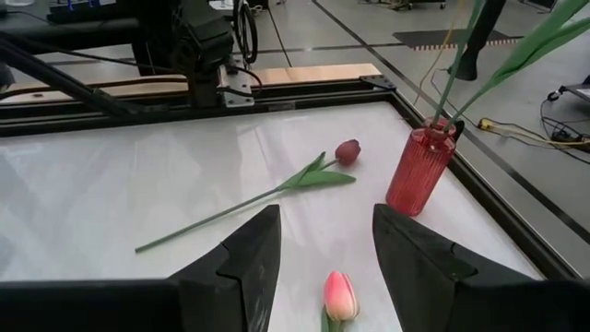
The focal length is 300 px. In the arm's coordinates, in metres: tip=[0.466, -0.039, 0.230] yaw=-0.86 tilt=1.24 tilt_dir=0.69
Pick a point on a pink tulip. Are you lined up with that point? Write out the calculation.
Pink tulip: pixel (340, 295)
Going straight down, the gripper lands: below the picture
Gap right in the picture ≈ 0.039 m
Gap up in the picture ≈ 0.067 m
Picture right, in the arm's axes = (cos(yaw), sin(yaw)) = (cos(-0.86), sin(-0.86)) = (0.652, -0.758)
Picture up, in the arm's axes = (-sin(yaw), cos(yaw)) = (0.758, 0.652)
Move = gap right * picture right + gap up * picture up = 0.039 * (0.652, -0.758) + 0.067 * (0.758, 0.652) = (0.076, 0.014) m
New position = tip + move = (0.466, -0.039) + (0.076, 0.014) = (0.542, -0.025) m
Length of the move = sqrt(0.076^2 + 0.014^2) = 0.077 m
Lined up (within 0.02 m)? 0.077 >= 0.02, so no
